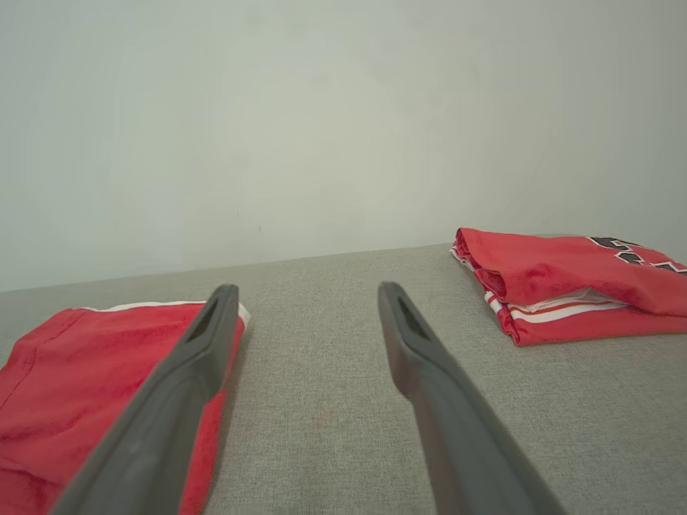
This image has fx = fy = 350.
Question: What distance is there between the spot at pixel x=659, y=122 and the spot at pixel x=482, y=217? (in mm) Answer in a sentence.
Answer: The vector from the spot at pixel x=659, y=122 to the spot at pixel x=482, y=217 has a length of 313mm.

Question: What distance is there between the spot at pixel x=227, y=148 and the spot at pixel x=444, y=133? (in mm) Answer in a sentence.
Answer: The vector from the spot at pixel x=227, y=148 to the spot at pixel x=444, y=133 has a length of 366mm.

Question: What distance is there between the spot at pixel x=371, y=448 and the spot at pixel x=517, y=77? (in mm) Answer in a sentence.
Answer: The vector from the spot at pixel x=371, y=448 to the spot at pixel x=517, y=77 has a length of 582mm.

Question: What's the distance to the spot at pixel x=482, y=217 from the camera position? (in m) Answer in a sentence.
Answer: The spot at pixel x=482, y=217 appears at a camera distance of 0.651m.

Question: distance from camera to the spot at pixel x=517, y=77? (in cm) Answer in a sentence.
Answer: From the lens, the spot at pixel x=517, y=77 is about 55.8cm away.

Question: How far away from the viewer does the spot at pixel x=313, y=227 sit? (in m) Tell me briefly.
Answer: The spot at pixel x=313, y=227 sits 0.651m from the camera.

